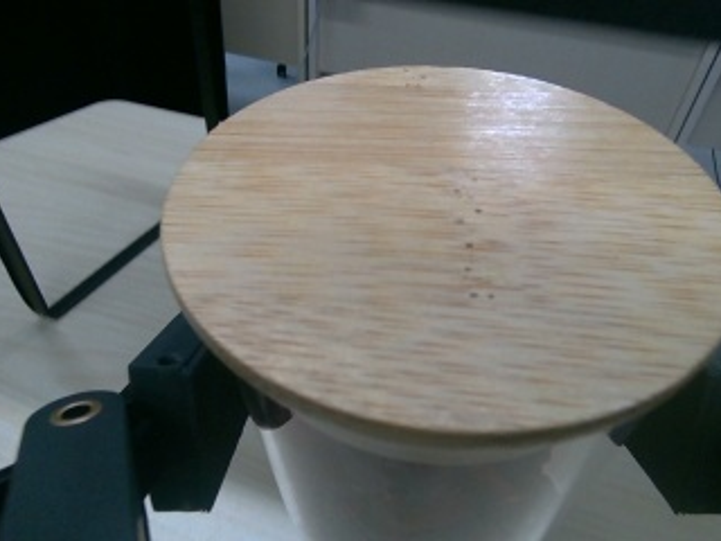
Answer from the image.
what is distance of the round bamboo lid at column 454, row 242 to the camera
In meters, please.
0.063

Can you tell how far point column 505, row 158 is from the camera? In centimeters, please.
7.6

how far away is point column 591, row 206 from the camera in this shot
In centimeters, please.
6.8

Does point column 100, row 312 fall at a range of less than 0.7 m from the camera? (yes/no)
Yes

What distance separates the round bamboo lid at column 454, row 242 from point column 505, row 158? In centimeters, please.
2.2

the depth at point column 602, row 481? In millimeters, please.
279

